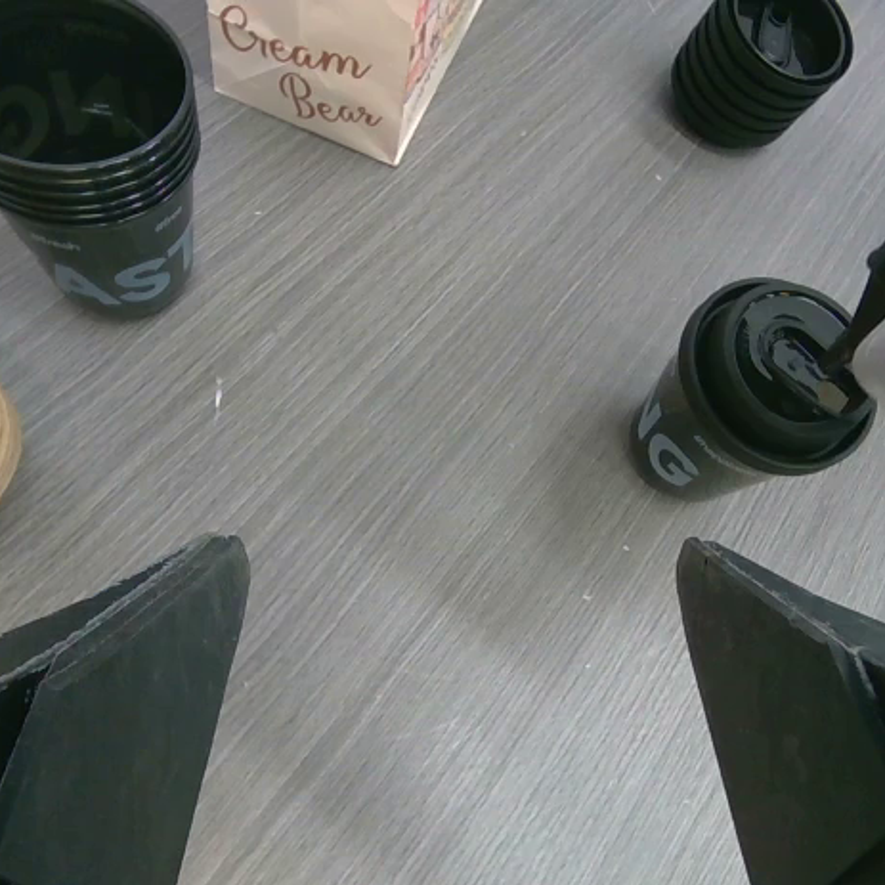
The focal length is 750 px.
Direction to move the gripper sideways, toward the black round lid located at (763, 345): right.
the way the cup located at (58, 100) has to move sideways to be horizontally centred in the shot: right.
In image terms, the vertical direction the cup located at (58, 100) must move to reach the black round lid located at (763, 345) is down.
